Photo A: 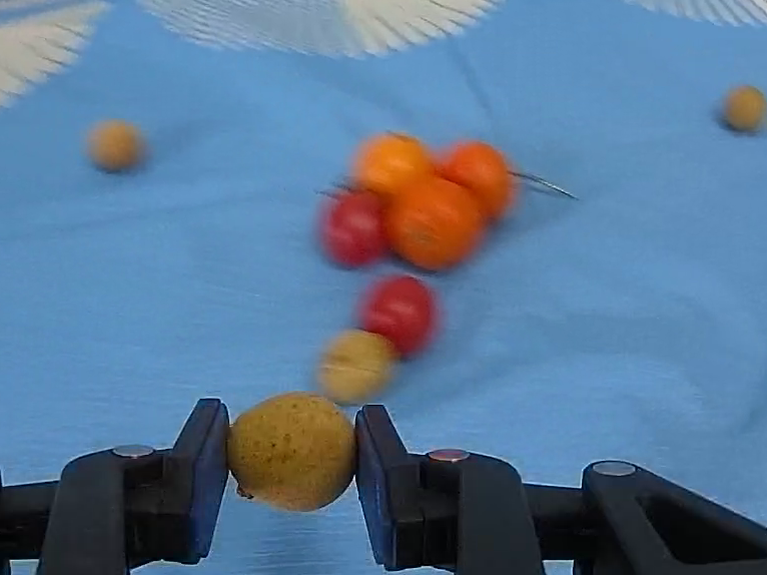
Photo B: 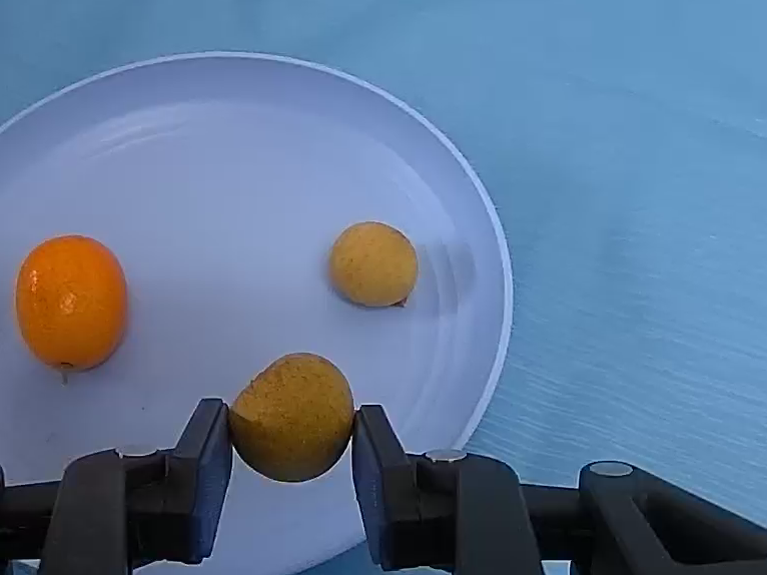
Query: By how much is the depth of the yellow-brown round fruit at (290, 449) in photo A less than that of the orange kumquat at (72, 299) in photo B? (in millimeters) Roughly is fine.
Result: 79
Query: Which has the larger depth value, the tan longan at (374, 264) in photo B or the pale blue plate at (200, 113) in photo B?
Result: pale blue plate
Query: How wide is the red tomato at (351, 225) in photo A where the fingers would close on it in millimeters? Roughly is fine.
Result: 27
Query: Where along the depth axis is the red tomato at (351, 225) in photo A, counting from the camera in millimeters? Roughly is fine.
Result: 311
